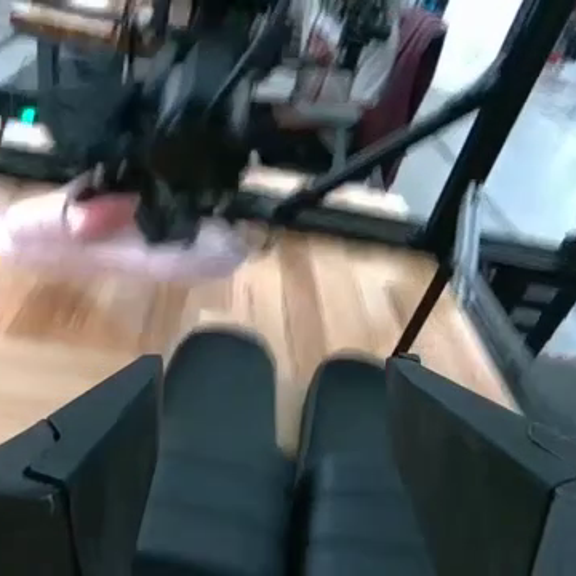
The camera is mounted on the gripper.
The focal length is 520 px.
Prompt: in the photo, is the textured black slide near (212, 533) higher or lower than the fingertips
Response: lower

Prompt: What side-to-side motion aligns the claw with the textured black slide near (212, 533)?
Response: 21 millimetres to the left

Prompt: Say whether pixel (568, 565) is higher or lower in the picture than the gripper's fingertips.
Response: lower

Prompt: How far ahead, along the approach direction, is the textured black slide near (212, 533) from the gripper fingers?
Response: 89 millimetres

